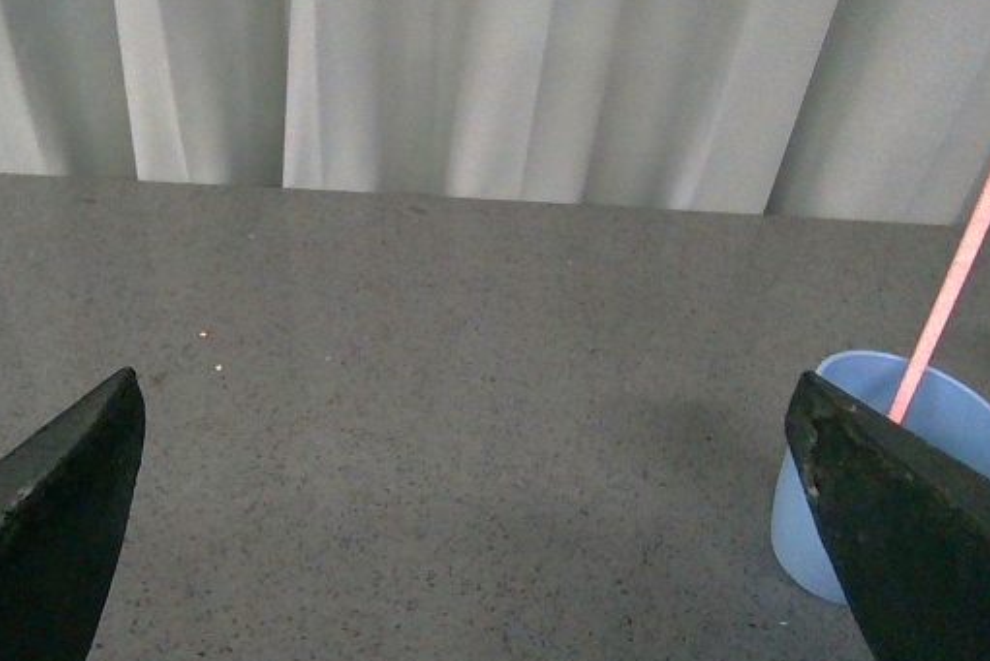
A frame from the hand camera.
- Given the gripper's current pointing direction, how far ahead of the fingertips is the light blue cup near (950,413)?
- 182 mm more.
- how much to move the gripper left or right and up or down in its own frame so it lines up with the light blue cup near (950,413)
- It's 246 mm to the right and 173 mm down in the gripper's frame.
